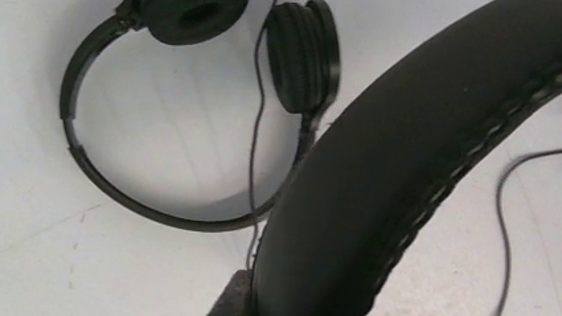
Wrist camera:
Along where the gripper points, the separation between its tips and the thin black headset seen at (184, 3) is 21.9 cm.
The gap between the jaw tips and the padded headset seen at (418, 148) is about 7.6 cm.
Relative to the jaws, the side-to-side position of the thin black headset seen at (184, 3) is 5.9 cm left.
